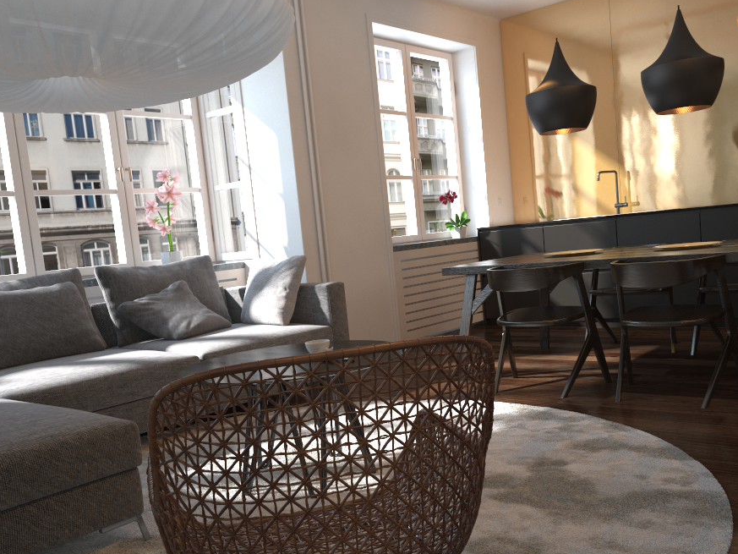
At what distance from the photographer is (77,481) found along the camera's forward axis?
85.7 inches

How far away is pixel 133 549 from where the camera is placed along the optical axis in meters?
2.30

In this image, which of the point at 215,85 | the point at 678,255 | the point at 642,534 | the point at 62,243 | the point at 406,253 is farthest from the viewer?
the point at 62,243

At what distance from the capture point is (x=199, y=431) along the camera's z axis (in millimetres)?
3742

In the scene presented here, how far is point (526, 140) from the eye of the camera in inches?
278

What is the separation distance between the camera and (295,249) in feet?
16.9

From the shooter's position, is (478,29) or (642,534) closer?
(642,534)

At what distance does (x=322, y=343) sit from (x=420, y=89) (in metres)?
52.2

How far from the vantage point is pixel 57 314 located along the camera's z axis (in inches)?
153

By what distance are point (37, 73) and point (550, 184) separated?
216 inches

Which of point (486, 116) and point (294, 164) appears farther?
point (486, 116)

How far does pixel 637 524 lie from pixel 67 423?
1.74 m

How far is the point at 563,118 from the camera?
4.32 meters

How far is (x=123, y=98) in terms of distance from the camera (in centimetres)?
260

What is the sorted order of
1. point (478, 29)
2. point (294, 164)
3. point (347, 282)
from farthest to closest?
point (478, 29)
point (347, 282)
point (294, 164)

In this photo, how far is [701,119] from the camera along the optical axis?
6.04 meters

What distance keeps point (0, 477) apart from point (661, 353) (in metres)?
3.88

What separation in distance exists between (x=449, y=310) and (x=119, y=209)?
2.77 meters

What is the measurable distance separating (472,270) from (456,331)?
231cm

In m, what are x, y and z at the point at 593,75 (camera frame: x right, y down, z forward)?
(1.95, -1.74, 6.59)

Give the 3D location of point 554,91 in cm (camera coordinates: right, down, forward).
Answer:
(105, -105, 429)

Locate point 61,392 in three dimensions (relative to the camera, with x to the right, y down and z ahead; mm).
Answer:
(-1307, 489, 3167)

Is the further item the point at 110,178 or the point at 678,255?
the point at 110,178
